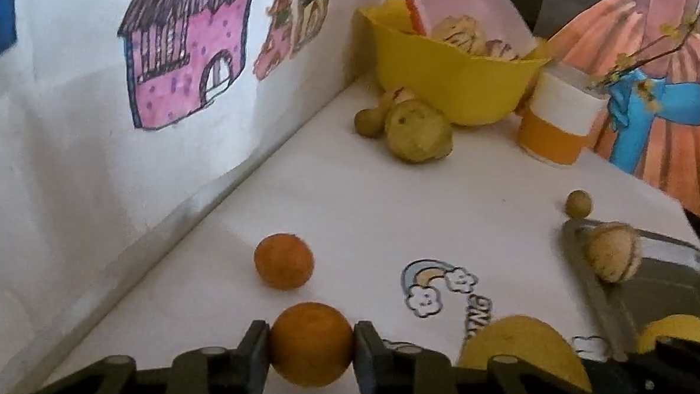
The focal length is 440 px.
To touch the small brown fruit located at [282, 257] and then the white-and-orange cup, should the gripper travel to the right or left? right
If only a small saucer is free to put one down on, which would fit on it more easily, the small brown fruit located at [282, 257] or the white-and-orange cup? the small brown fruit
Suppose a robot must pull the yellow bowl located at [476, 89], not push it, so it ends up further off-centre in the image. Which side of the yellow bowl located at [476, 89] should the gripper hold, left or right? right
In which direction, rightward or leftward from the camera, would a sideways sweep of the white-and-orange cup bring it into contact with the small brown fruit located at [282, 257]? leftward
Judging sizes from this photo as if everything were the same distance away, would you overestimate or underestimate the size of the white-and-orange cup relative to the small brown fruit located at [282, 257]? underestimate
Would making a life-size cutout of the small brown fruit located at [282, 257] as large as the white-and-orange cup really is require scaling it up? yes
